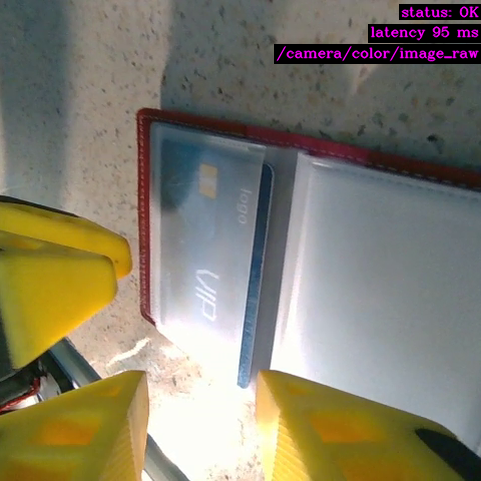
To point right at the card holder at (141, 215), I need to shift 27 millimeters left and 4 millimeters up.
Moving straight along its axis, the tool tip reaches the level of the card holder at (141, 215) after 99 millimeters.
